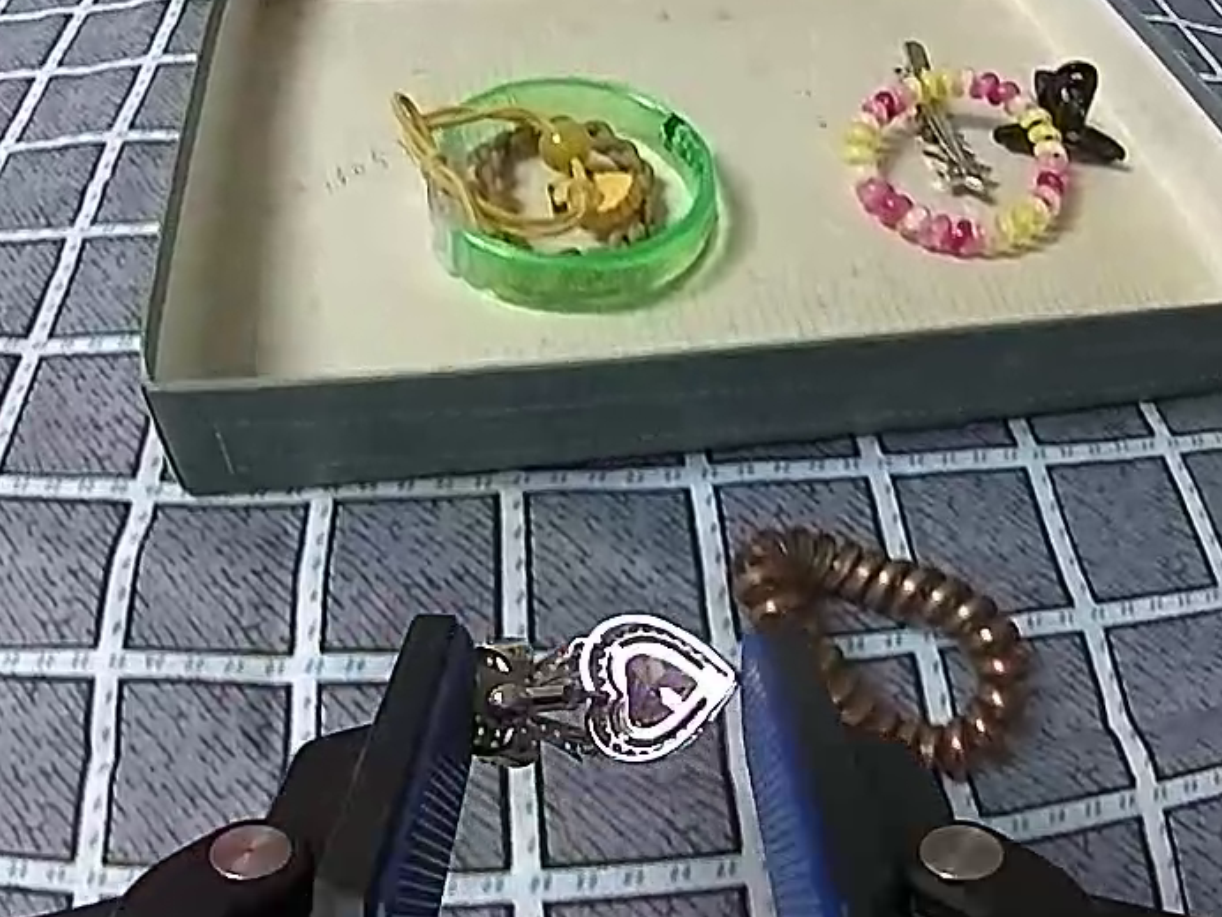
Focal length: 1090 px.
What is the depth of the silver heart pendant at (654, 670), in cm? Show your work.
True size: about 1.7 cm
Edge pixels: (645, 616), (670, 753)
Size in pixels = sqrt((670 - 645)^2 + (753 - 616)^2) = 139 px
Distance = focal length * true size / size in pixels = 1090 * 1.7 / 139 = 13.3 cm
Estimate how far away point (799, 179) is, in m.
0.297
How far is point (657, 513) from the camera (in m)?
0.223
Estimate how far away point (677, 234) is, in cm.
25.8
